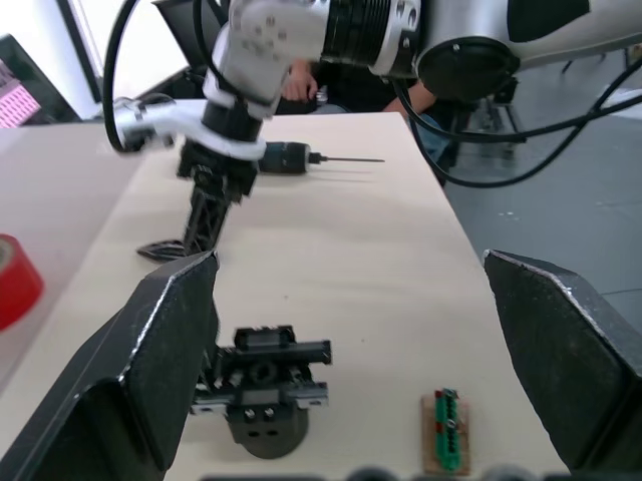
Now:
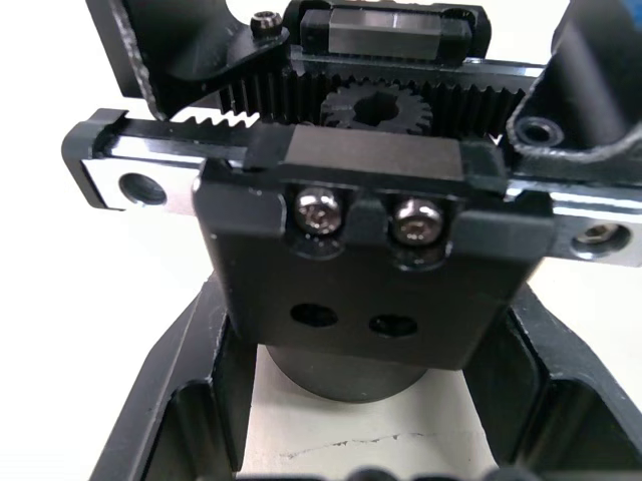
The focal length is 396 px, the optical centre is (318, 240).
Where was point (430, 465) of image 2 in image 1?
out of view
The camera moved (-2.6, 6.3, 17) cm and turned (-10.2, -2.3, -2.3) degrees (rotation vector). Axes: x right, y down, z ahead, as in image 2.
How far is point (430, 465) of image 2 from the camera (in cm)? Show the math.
In image 1: out of view, so can't triangulate
Estimated depth ≈ 8.3 cm
